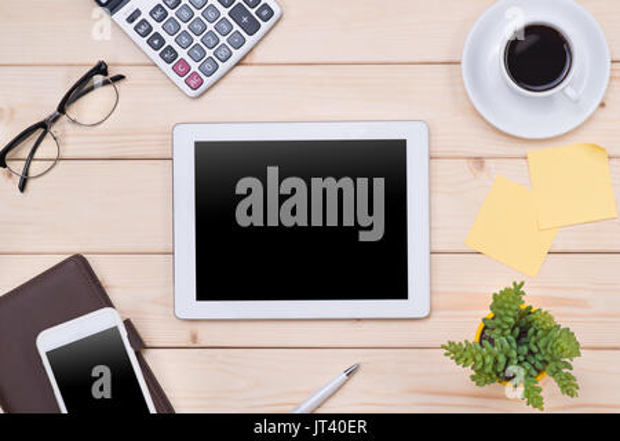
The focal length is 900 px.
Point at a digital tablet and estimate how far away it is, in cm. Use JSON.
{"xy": [301, 221], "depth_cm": 84.5}
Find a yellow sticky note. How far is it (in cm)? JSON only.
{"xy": [510, 229], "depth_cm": 85.6}
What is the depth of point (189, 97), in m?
0.859
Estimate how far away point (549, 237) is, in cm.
85.5
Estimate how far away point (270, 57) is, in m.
0.861
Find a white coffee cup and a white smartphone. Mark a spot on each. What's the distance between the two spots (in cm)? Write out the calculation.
White coffee cup: pixel (547, 93), depth ≈ 80.9 cm
White smartphone: pixel (94, 365), depth ≈ 83.9 cm
Difference in the image plane ≈ 48.4 cm
Depth difference = 83.9 − 80.9 = 3.0 cm
Total distance = √(difference in the image plane² + depth difference²) = √(48.4² + 3.0²) = 48.5 cm
